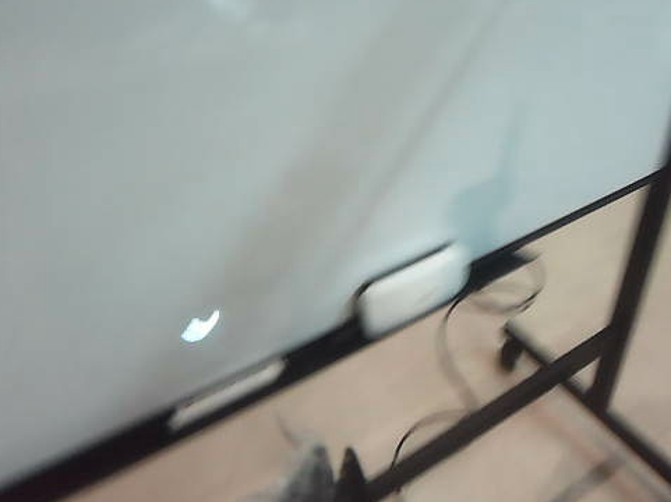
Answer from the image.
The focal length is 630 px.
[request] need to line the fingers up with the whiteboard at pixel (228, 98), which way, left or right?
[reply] Left
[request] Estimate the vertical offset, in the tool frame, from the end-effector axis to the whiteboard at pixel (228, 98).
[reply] 6.7 cm down
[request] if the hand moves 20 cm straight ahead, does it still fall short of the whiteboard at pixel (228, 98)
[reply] Yes
